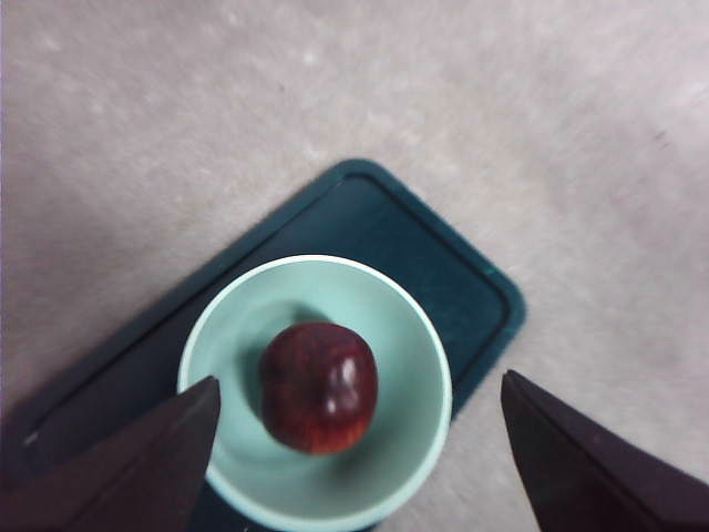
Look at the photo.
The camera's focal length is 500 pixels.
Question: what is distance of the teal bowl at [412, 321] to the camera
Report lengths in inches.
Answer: 10.1 inches

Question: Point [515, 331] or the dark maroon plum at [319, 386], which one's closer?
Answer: the dark maroon plum at [319, 386]

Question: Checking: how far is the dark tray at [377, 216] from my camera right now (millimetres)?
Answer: 335 millimetres

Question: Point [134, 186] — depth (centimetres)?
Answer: 30.8 centimetres

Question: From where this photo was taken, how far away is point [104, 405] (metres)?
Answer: 0.250 metres

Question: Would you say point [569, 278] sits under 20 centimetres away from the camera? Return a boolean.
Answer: false

